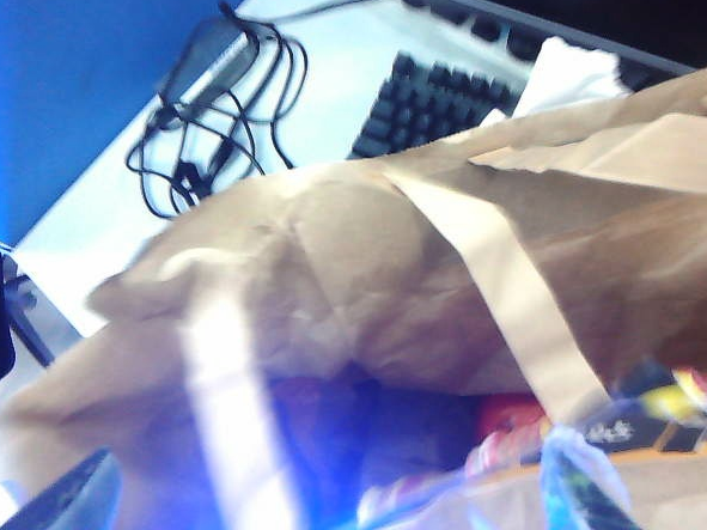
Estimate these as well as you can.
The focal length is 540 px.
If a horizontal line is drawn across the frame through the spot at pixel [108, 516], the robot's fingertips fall above it.
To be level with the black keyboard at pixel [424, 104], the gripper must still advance 429 millimeters.
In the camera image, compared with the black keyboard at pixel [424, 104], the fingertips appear lower.
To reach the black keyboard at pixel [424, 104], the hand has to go right.
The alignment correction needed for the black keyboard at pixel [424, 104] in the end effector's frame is 41 millimeters right and 72 millimeters down.
